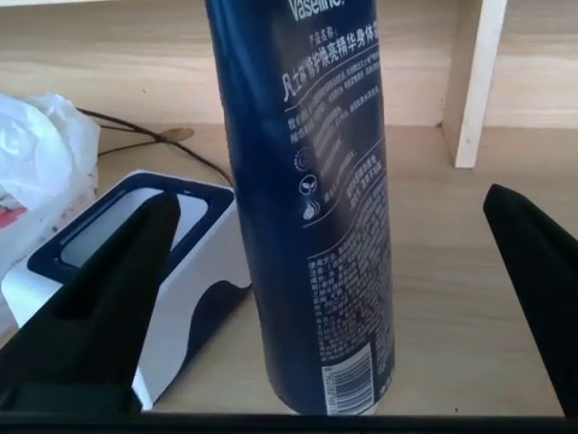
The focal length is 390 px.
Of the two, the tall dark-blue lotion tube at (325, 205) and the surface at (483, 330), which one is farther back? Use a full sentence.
Between the tall dark-blue lotion tube at (325, 205) and the surface at (483, 330), the one lying at greater depth is the surface at (483, 330).
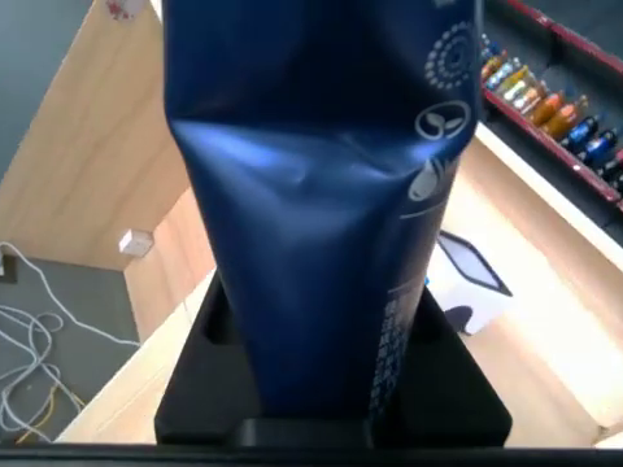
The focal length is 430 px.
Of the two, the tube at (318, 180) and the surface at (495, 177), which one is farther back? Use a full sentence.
Between the tube at (318, 180) and the surface at (495, 177), the one lying at greater depth is the surface at (495, 177).
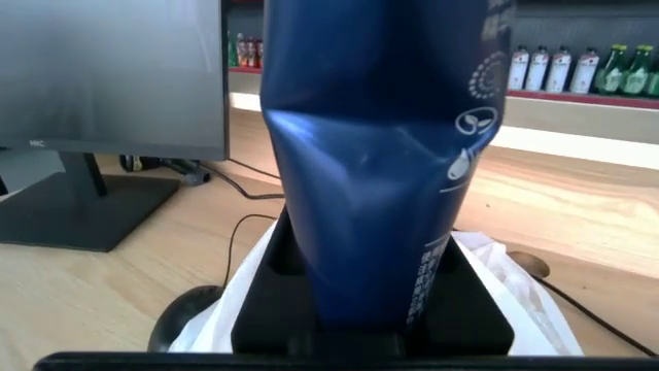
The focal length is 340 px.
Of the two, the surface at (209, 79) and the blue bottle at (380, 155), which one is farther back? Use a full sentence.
Between the surface at (209, 79) and the blue bottle at (380, 155), the one lying at greater depth is the surface at (209, 79).
